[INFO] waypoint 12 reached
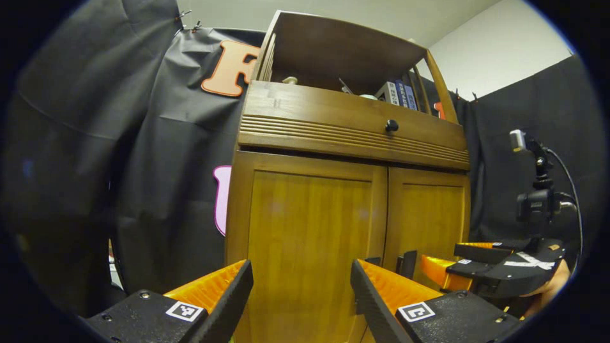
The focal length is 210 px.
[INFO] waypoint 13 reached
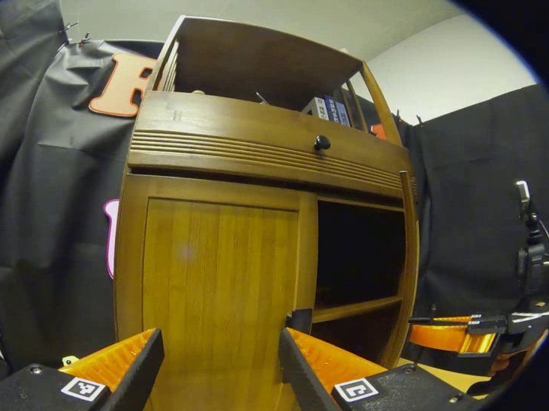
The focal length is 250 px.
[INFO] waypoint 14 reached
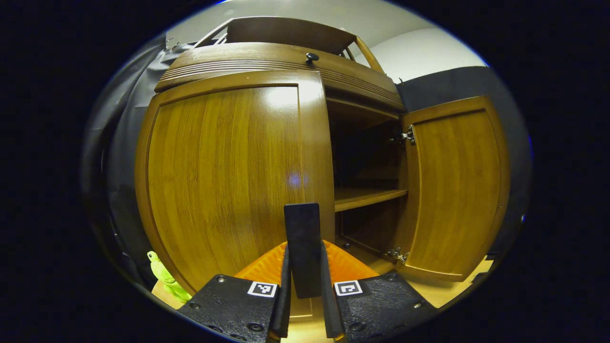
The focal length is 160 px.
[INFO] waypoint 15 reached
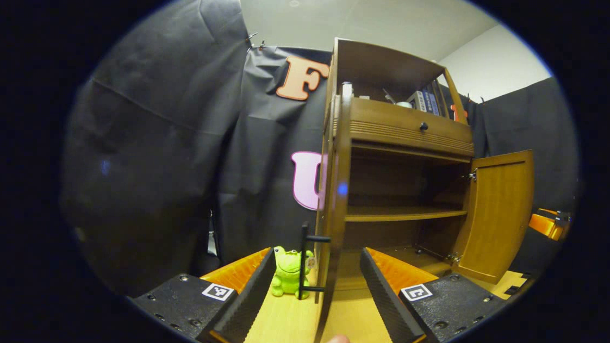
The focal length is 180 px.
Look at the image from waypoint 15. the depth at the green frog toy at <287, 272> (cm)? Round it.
48
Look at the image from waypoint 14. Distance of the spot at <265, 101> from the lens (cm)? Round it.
17
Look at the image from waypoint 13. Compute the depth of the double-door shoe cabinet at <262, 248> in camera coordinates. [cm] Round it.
31
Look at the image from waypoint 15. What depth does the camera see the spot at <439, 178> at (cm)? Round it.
64
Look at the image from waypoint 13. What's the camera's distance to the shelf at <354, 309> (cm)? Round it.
40
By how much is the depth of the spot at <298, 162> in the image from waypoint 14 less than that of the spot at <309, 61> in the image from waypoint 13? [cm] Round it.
49
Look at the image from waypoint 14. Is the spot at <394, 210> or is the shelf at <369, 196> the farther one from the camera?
spot at <394, 210>
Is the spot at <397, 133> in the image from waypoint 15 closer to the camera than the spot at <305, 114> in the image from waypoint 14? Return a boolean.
False
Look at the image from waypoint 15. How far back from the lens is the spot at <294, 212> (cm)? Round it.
82
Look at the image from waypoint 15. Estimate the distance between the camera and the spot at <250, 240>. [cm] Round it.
73
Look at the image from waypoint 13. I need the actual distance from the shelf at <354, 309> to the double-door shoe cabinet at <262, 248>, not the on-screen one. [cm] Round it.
25
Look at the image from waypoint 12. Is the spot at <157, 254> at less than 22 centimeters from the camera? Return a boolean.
False
